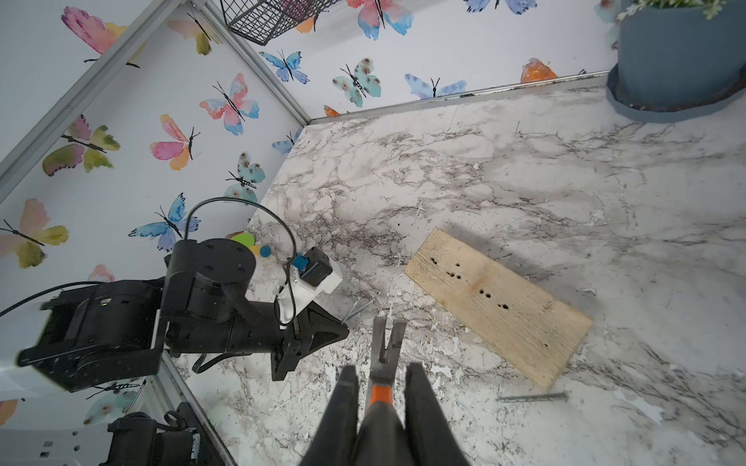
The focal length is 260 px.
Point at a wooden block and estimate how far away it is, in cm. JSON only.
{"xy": [529, 326], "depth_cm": 27.0}
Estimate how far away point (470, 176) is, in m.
0.43
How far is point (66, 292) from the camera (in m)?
0.23
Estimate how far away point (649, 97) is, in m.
0.32
